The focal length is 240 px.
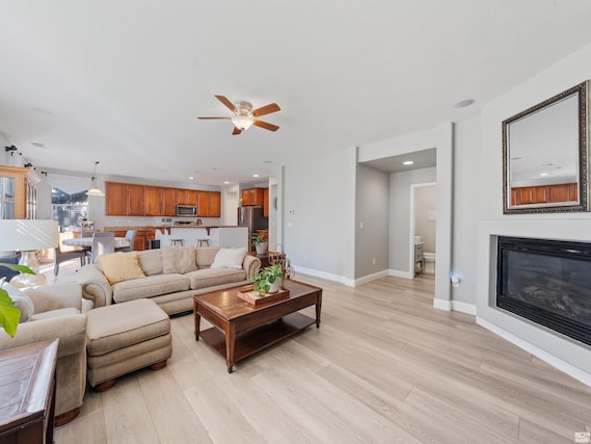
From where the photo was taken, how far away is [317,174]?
5344 mm

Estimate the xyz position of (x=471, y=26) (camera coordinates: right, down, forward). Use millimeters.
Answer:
(1252, -1408, 1823)

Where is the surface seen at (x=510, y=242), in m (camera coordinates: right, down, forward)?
(2.35, 0.23, 2.81)

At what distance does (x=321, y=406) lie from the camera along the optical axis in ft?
5.57

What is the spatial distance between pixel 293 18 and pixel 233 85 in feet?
3.30

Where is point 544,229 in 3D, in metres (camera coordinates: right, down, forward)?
(2.30, 0.06, 2.39)

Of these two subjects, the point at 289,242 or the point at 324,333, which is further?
the point at 289,242

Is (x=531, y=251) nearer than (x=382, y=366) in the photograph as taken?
No

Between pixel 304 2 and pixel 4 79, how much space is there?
305 centimetres

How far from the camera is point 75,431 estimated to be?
1.40m

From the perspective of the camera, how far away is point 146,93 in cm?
257

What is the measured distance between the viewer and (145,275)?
3.24 meters

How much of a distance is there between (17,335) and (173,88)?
7.81ft

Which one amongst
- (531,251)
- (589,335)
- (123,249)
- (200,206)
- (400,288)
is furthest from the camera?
(200,206)

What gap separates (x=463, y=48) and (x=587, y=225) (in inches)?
67.7

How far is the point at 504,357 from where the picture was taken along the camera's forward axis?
2.38 meters

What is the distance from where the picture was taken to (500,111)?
287 centimetres

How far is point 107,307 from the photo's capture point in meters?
2.16

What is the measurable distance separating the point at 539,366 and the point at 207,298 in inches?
121

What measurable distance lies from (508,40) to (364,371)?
9.45 ft

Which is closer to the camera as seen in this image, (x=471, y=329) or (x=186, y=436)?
(x=186, y=436)

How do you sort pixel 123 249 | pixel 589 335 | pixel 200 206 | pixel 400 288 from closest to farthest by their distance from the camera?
1. pixel 589 335
2. pixel 400 288
3. pixel 123 249
4. pixel 200 206

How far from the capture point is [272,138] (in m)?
4.14
